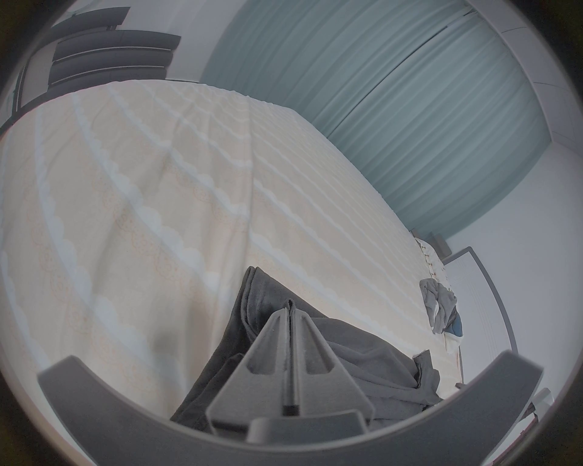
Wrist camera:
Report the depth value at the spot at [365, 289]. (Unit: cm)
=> Roughly 25.8cm from the viewpoint.
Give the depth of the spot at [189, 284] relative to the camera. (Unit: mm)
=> About 108mm.
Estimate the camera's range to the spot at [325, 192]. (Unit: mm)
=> Roughly 374mm from the viewpoint.
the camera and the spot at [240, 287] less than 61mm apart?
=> No.
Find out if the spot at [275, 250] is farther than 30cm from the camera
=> No.
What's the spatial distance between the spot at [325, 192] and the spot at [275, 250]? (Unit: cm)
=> They're about 24.7cm apart.
